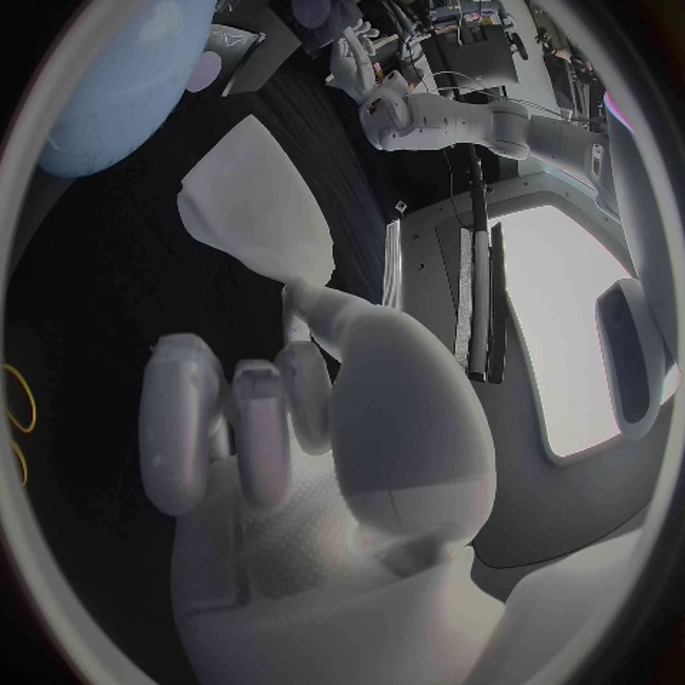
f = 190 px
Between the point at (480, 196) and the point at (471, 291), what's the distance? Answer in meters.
About 0.273 meters, straight-line.

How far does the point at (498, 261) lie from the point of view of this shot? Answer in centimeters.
38.6 centimeters, roughly.

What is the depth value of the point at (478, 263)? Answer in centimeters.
42.9 centimeters, roughly.

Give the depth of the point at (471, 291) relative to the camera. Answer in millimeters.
The point at (471, 291) sits about 434 millimeters away.

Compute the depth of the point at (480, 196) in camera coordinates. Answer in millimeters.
I'd estimate 437 millimeters.

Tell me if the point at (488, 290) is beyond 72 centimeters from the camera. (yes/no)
No.

